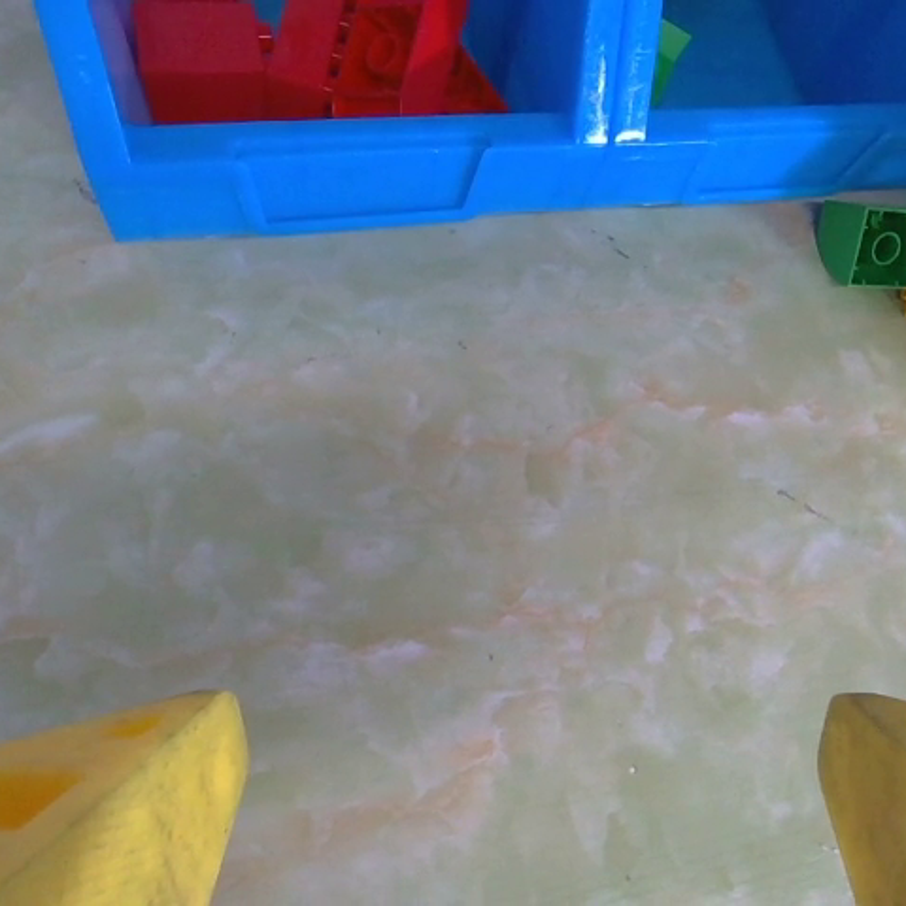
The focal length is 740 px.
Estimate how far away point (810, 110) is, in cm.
26.5
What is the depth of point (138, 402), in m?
0.230
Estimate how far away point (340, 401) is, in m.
0.245
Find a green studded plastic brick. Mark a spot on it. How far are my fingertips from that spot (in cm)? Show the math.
Where the fingertips would meet: at (531, 684), depth ≈ 9.5 cm
Green studded plastic brick: at (869, 246), depth ≈ 29.9 cm
Ahead = object depth − fingertip depth = 29.9 − 9.5 = 20.4 cm
Right of the fingertips ≈ 13.9 cm
Down from the fingertips ≈ -11.3 cm
Straight-line distance = √(ahead² + right² + down²) = √(20.4² + 13.9² + (-11.3)²) = 27.1 cm
